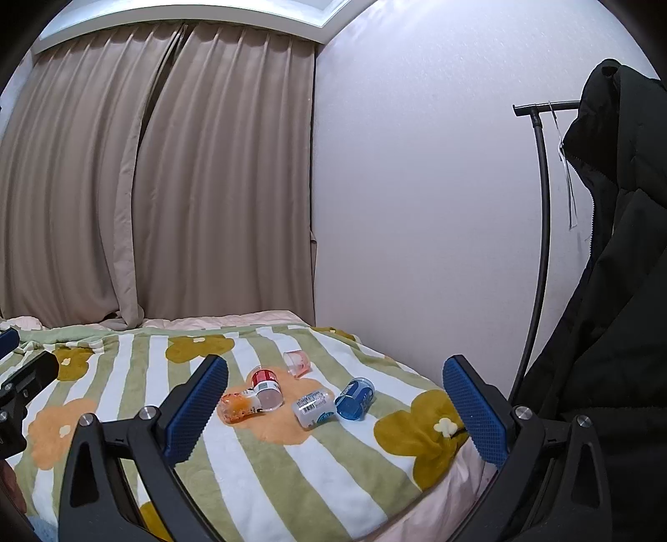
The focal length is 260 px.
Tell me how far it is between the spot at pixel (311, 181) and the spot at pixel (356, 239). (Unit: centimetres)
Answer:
54.0 cm
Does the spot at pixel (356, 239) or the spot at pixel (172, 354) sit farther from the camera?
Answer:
The spot at pixel (356, 239)
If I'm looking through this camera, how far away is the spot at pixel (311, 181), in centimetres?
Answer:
136.8 cm
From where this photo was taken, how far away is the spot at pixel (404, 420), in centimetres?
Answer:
43.1 cm
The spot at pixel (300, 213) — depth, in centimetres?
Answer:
135.4 cm
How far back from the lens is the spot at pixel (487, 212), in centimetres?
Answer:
58.4 cm
